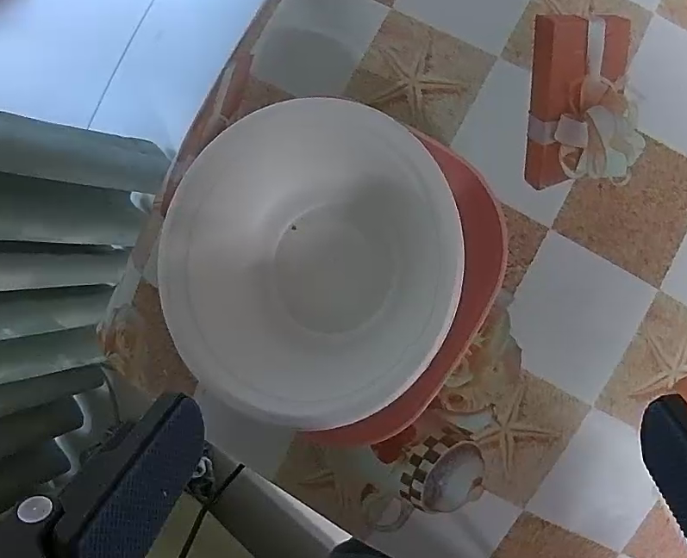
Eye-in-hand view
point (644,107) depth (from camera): 22 cm
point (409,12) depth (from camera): 25 cm
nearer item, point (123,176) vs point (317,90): point (317,90)
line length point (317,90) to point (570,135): 13 cm
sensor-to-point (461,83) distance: 24 cm
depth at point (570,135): 23 cm
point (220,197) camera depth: 23 cm
